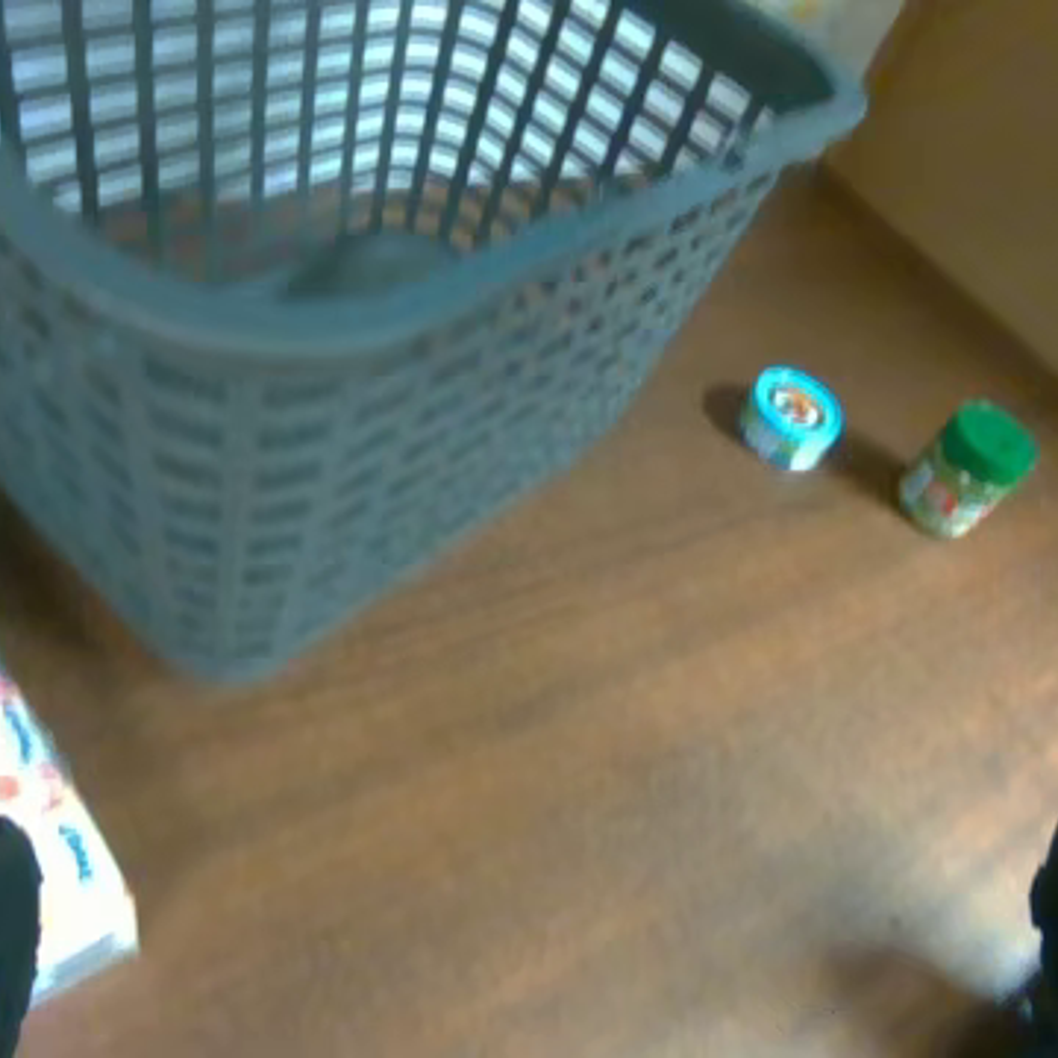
(1) Report the longest visible dimension of the green-lidded jar at (971, 465). Report lengths in centimeters. Roughly is fine.
Solution: 10 cm
(2) Tell me how wide the green-lidded jar at (971, 465) is. Report lengths in centimeters. Roughly is fine.
Solution: 6 cm
(3) Quick one: depth of the basket at (312, 239) in centimeters? Roughly is fine.
Solution: 65 cm
(4) I want to know how far the basket at (312, 239) is from the green-lidded jar at (971, 465). Report lengths in centimeters. Roughly is fine.
Solution: 49 cm
